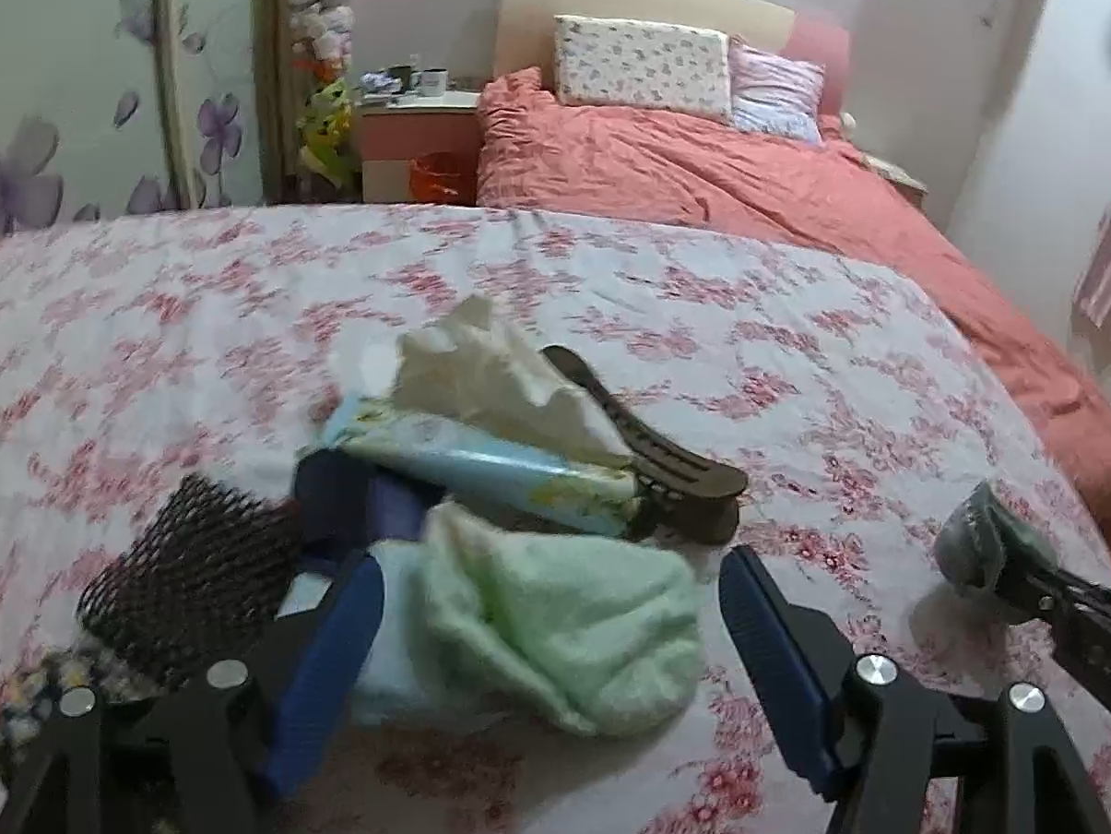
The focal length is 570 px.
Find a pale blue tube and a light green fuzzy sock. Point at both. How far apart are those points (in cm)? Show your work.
Pale blue tube: at (431, 447), depth ≈ 17.4 cm
Light green fuzzy sock: at (575, 626), depth ≈ 14.1 cm
Gap in the image plane ≈ 6.3 cm
Depth gap = 17.4 - 14.1 = 3.3 cm
Distance = √(gap in the image plane² + depth gap²) = √(6.3² + 3.3²) = 7.1 cm
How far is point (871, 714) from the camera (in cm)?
6.4
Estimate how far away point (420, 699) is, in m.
0.113
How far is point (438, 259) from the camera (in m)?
0.327
